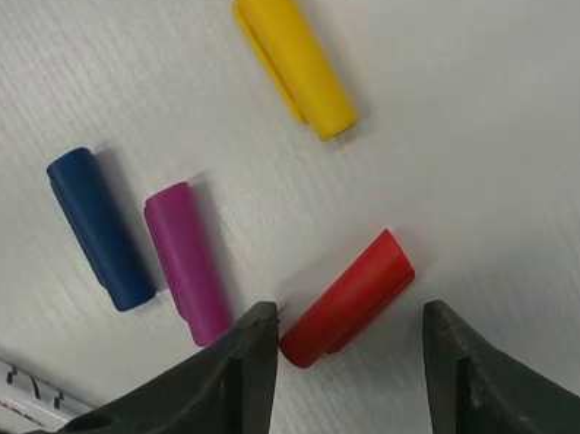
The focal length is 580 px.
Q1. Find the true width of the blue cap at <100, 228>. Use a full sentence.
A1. The blue cap at <100, 228> has a width of 1.2 centimeters.

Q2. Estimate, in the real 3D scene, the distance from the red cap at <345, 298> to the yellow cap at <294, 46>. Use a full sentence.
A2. The actual distance between the red cap at <345, 298> and the yellow cap at <294, 46> is close to 6.1 centimeters.

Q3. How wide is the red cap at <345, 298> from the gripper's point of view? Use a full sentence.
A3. Width-wise, the red cap at <345, 298> comes in at 1.4 centimeters.

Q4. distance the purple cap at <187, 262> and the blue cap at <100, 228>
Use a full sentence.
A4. The distance separating the purple cap at <187, 262> and the blue cap at <100, 228> is roughly 2.3 centimeters.

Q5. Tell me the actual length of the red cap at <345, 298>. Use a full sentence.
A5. The estimated length of the red cap at <345, 298> is 4.1 centimeters.

